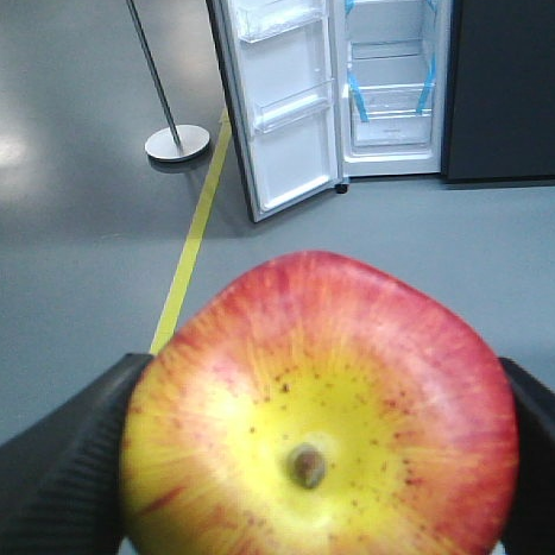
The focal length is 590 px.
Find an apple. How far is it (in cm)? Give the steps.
Position in the image: (321, 388)
Edges: (130, 403), (513, 403)
Apparent size = 513 − 130 = 383 px
Real size ≈ 6.2 cm
Depth = focal length × real size ÷ apparent size = 590 × 6.2 ÷ 383 = 9.6 cm
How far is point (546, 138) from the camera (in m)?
1.99
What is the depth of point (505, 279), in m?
1.76
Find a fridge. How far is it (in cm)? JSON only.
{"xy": [388, 80], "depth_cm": 221.3}
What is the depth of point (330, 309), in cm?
9.8
